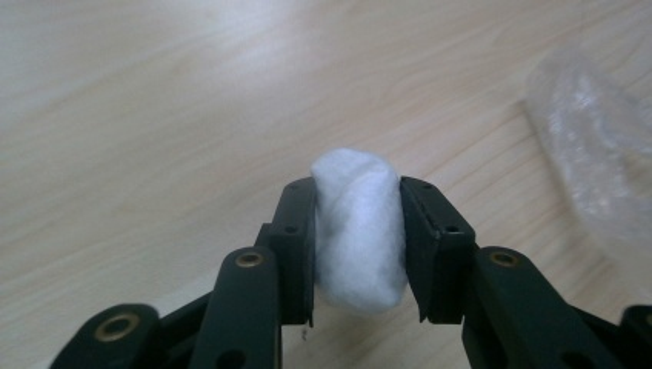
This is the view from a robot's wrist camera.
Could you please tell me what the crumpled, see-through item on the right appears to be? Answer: A clear plastic bag or wrapper
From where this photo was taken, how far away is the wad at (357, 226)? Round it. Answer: I'd say 4 inches.
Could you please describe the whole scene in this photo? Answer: A black two-jawed gripper is holding a soft, white, rounded bundle above a pale wood-grain surface. Some crumpled clear plastic lies at the right side, and the surface is otherwise mostly bare.
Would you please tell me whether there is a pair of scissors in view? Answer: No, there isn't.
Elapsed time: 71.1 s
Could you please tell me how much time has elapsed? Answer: The elapsed time is 71.1 seconds.
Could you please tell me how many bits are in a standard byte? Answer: Eight bits
